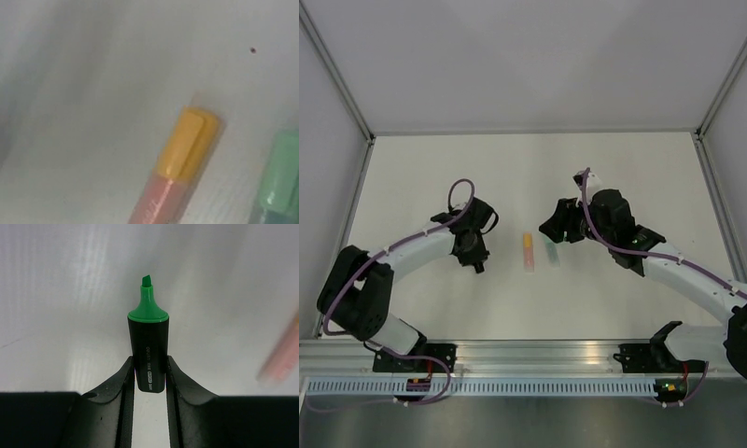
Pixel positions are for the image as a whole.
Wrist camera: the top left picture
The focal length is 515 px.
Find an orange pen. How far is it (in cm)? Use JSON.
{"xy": [163, 202], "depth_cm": 30.4}
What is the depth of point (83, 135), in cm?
35.5
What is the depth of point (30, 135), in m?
0.378
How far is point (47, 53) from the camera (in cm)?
38.3
